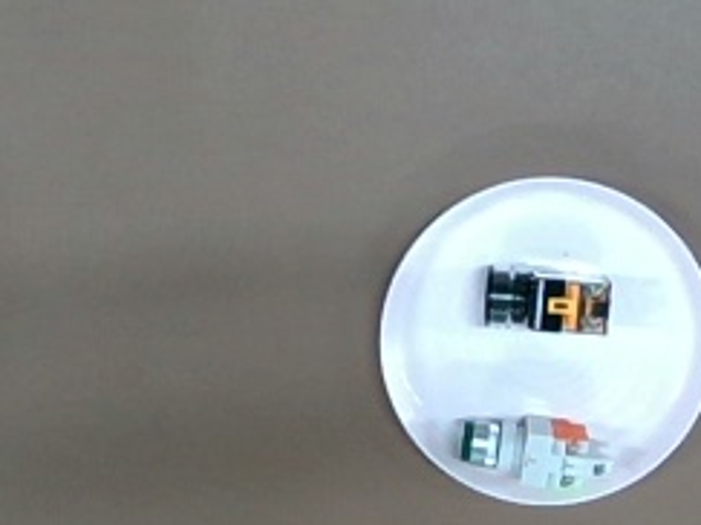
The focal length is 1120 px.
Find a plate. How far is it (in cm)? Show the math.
Position in the image: (633, 382)
Endpoints: (549, 177), (549, 503)
Size in pixels = 503 − 177 = 326 px
Actual size ≈ 18.1 cm
Depth = focal length × actual size ÷ size in pixels = 1120 × 18.1 ÷ 326 = 62.2 cm
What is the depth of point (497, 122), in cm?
61.9
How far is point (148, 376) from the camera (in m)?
0.66
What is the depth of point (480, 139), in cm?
62.1
